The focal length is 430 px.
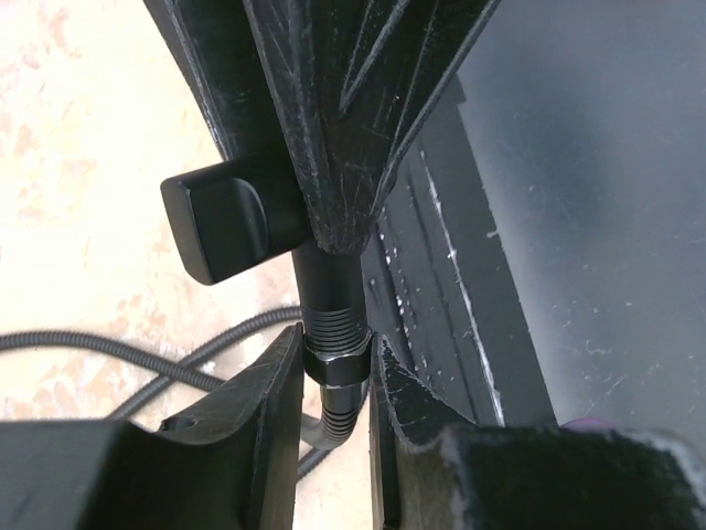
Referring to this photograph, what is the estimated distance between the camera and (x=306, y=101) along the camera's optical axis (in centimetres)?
8.2

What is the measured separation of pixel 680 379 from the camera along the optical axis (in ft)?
1.259

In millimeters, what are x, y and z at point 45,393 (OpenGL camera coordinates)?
(-273, -108, -369)

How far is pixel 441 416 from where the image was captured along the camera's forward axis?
3.05 inches

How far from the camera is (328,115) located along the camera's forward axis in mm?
88

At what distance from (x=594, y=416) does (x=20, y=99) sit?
0.634 meters

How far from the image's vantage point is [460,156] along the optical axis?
16.90 inches

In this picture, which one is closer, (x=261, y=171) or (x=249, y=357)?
(x=261, y=171)

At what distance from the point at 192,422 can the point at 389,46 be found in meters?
0.085

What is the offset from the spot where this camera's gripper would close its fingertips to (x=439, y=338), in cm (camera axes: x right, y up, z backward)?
(8.0, -3.9, -24.1)

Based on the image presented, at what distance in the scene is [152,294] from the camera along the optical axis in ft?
1.291

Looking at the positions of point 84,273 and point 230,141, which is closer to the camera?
point 230,141

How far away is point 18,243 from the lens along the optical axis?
40.0 centimetres

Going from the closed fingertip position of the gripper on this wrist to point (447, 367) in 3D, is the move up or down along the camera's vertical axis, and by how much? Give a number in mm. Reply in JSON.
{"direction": "down", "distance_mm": 63}

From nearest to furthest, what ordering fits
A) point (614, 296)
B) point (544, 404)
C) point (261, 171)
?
point (261, 171), point (544, 404), point (614, 296)

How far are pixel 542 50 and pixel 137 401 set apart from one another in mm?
531

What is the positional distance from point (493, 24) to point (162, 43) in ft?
1.185

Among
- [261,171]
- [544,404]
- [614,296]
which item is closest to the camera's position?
[261,171]

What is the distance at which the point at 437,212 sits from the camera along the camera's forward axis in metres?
0.416

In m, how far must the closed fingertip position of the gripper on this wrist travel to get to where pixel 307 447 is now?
0.255

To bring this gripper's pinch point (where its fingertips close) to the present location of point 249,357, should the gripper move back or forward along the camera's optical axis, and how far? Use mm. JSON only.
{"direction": "forward", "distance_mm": 236}

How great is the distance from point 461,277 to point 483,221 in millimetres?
61

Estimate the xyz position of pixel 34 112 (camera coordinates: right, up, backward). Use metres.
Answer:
(-0.332, 0.159, -0.434)

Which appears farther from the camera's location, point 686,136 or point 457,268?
point 686,136

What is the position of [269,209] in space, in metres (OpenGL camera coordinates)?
(-0.020, 0.013, -0.095)

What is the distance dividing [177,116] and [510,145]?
342mm

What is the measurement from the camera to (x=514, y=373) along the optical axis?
1.247ft
